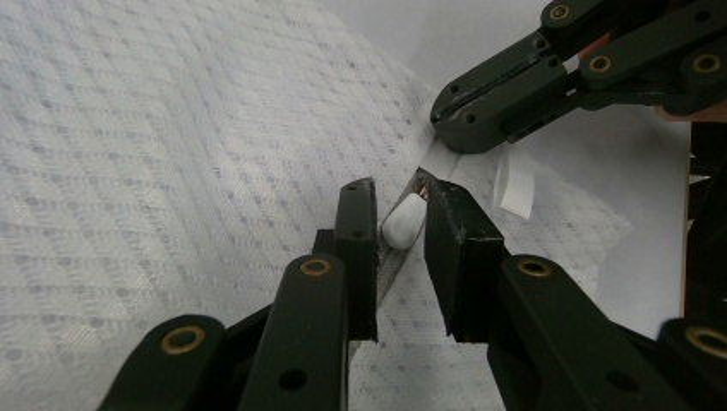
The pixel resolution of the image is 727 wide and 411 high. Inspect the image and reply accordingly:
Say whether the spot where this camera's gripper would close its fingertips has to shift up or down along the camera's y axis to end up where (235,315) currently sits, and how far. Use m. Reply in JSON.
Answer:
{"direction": "down", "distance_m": 0.027}

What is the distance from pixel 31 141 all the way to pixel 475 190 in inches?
5.21

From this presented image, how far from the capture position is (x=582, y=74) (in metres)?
0.102

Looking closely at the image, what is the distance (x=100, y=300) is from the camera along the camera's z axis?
0.087 meters

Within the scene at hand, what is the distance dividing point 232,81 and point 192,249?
0.179 feet

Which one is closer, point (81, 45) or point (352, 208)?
point (352, 208)

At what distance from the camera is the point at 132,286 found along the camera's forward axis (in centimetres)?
9.0

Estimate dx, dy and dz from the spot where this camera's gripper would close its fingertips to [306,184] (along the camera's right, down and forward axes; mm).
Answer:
(-28, -9, 3)

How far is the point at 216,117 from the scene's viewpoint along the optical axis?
11.2 cm

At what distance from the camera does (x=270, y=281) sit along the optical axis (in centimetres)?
10.2

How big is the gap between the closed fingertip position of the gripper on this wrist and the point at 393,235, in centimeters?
1.0

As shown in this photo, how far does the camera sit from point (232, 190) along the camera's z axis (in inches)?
4.18

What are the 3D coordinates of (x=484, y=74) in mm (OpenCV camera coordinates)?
(38, -41, 117)

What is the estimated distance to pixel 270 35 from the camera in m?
0.128

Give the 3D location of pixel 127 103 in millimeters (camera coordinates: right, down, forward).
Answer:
(-66, -29, 104)

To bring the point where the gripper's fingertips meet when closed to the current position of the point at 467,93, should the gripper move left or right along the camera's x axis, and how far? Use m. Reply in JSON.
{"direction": "right", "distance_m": 0.023}

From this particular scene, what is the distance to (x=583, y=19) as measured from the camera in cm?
11.0

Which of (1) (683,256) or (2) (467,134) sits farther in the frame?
(1) (683,256)

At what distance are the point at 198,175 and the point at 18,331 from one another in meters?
0.052

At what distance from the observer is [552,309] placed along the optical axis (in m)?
0.058

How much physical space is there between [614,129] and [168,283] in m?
0.201

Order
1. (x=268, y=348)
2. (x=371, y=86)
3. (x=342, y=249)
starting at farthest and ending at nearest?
1. (x=371, y=86)
2. (x=342, y=249)
3. (x=268, y=348)

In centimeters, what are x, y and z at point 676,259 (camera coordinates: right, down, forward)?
(14.1, 2.4, 16.6)

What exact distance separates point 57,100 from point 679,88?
0.165m

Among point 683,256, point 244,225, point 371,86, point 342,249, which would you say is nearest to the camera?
point 342,249

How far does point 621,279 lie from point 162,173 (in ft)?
0.562

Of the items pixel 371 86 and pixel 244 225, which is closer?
pixel 244 225
